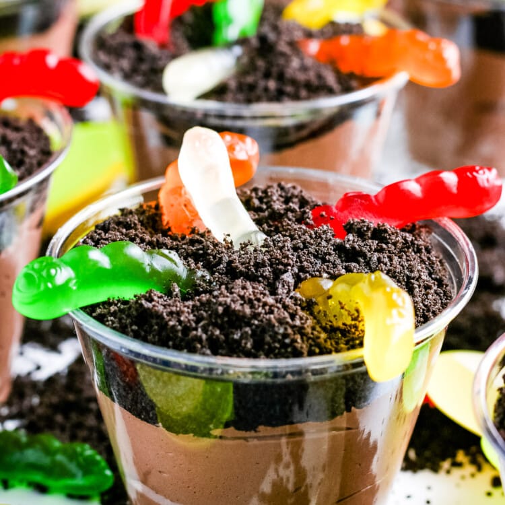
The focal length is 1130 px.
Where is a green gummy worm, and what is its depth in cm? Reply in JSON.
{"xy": [95, 277], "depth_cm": 23.5}
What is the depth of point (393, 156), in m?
0.459
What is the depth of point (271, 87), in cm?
35.4
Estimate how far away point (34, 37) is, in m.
0.432
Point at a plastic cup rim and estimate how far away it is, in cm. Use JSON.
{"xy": [256, 365], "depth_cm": 22.3}
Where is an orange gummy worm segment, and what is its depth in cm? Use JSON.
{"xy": [390, 56], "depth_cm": 35.2}
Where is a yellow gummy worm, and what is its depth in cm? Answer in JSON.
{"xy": [375, 314], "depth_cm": 22.2}
